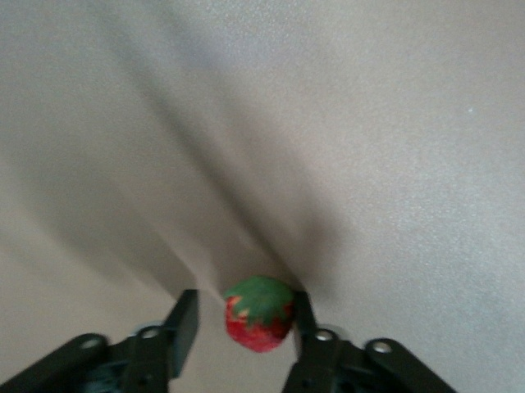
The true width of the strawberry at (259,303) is 3.0 cm.
